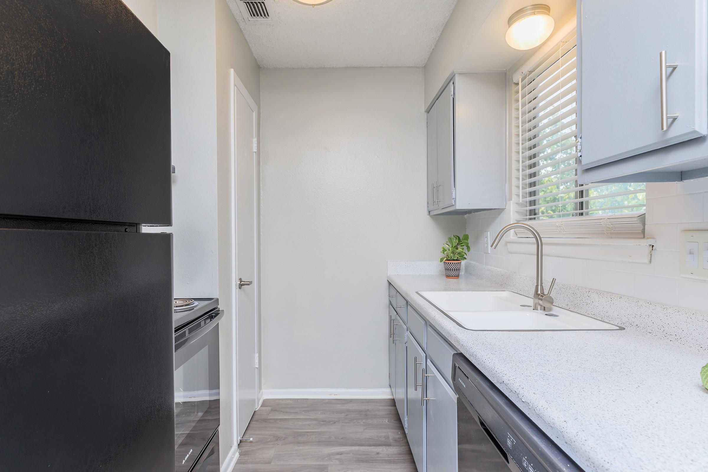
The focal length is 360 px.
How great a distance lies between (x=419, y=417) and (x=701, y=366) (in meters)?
1.13

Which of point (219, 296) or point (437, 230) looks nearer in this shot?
point (219, 296)

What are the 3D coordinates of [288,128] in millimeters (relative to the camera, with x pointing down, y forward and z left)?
(-833, 2762, 504)

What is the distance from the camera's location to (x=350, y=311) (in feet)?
9.14

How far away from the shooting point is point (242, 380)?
2178 millimetres

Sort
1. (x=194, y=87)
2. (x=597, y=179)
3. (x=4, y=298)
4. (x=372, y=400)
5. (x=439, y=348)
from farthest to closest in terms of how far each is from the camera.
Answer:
(x=372, y=400), (x=194, y=87), (x=439, y=348), (x=597, y=179), (x=4, y=298)

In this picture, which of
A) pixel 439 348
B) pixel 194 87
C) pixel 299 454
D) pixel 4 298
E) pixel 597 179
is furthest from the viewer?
pixel 299 454

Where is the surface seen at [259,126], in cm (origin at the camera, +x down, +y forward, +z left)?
(-83, 271, 72)

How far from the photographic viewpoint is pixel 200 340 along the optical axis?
54.3 inches

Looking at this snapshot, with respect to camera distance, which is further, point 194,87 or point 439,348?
point 194,87

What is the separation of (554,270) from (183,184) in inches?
69.2

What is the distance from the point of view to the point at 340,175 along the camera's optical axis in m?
2.77

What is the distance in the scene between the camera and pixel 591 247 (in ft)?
4.44

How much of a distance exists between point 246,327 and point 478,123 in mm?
1896

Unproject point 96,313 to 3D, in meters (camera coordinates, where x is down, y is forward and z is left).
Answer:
(0.09, 0.41, 0.30)

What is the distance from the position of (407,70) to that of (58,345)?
2891 millimetres

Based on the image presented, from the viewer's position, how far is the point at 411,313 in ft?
6.05

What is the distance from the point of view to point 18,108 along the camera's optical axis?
315mm

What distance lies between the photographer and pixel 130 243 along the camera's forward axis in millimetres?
485

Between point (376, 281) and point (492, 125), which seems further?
point (376, 281)

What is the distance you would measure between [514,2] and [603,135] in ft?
2.78

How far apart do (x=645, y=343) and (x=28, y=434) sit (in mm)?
1287

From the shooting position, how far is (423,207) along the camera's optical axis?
279cm
